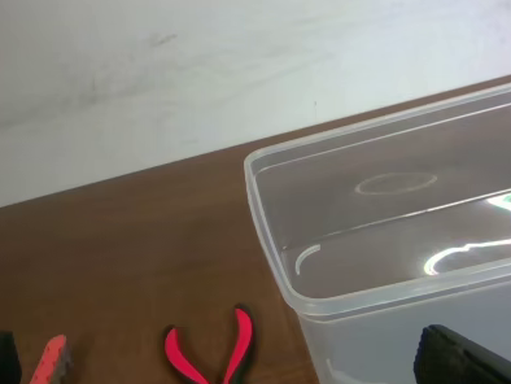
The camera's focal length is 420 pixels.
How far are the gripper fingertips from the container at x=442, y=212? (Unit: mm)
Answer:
350
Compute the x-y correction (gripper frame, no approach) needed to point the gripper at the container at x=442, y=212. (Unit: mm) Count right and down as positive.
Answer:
(202, 104)
